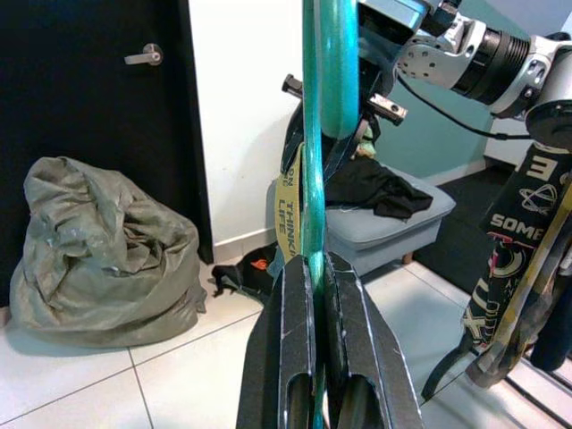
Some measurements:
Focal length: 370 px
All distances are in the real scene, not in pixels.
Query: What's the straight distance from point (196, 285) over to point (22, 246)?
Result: 51.3 centimeters
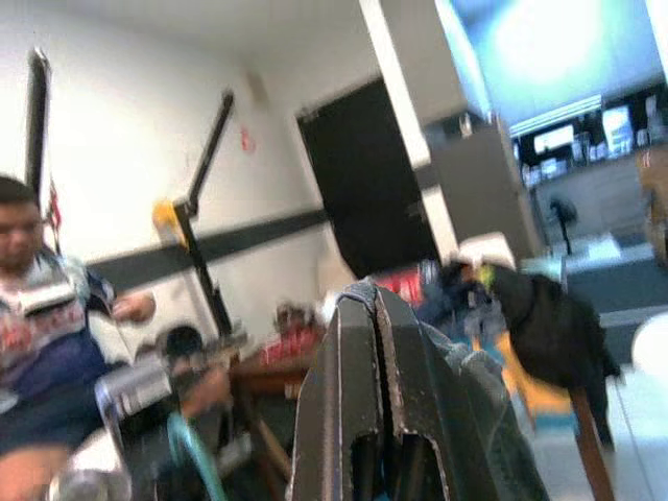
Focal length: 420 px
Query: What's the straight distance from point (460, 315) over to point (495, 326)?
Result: 9.5 centimeters
